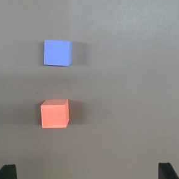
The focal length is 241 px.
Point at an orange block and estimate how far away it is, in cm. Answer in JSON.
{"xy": [54, 113], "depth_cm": 60.7}
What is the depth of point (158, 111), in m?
0.674
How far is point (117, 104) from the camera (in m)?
0.670
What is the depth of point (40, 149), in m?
0.691
